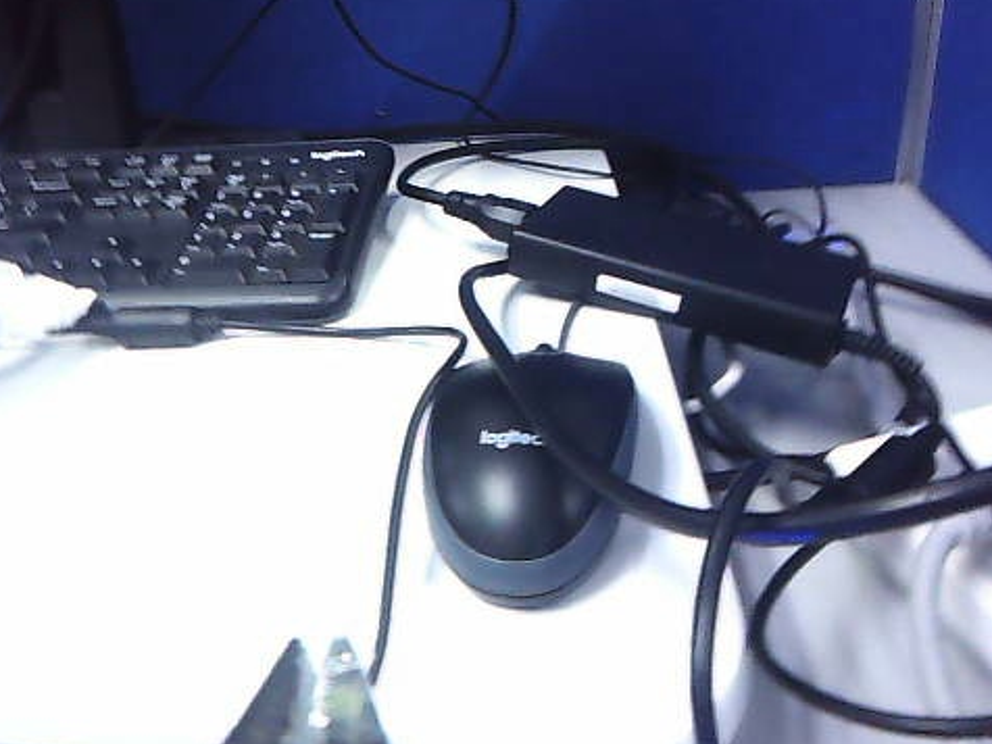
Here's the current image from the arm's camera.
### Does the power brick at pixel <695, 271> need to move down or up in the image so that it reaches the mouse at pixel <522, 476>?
down

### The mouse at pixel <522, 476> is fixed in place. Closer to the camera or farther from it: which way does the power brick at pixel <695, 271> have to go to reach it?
closer

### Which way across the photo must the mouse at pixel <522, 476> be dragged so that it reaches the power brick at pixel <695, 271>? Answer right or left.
right

